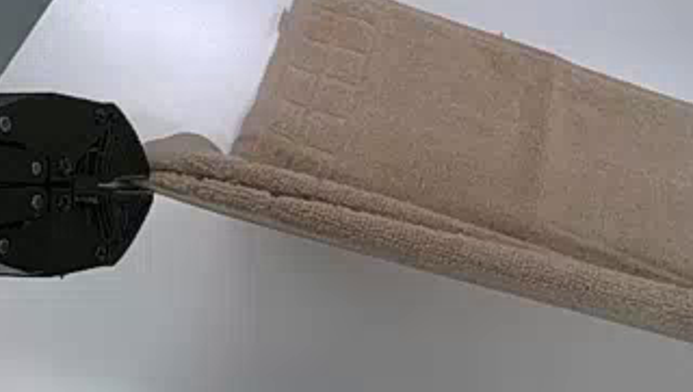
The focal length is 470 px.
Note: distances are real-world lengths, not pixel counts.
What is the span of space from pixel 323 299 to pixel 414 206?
89 mm

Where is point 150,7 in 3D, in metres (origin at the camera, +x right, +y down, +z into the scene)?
(-0.149, -0.143, 0.339)

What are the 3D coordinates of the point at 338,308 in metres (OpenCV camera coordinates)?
(-0.005, 0.069, 0.290)

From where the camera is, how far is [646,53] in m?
0.424

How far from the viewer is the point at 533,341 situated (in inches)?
12.30

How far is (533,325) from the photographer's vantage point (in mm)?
316

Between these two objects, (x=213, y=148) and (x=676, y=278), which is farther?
(x=676, y=278)

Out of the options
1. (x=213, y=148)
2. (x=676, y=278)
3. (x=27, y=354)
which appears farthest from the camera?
(x=676, y=278)

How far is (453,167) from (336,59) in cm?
12.0

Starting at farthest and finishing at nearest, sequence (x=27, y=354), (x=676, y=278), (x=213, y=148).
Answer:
(x=676, y=278) → (x=213, y=148) → (x=27, y=354)

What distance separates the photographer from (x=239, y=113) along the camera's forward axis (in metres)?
0.325

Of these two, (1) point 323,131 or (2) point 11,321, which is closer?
(2) point 11,321

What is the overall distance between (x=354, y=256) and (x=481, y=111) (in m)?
0.156

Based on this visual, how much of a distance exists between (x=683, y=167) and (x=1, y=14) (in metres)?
1.566

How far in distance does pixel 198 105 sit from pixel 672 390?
36.5 cm

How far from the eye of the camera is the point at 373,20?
0.378m

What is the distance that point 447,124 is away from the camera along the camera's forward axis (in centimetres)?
35.8

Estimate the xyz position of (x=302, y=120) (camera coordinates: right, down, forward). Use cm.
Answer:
(-3.2, -5.4, 33.3)

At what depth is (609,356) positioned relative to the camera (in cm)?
32.2

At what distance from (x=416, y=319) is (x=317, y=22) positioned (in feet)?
0.767

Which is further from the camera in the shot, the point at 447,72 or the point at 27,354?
the point at 447,72

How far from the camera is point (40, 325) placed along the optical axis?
0.255 m

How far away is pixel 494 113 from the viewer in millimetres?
370
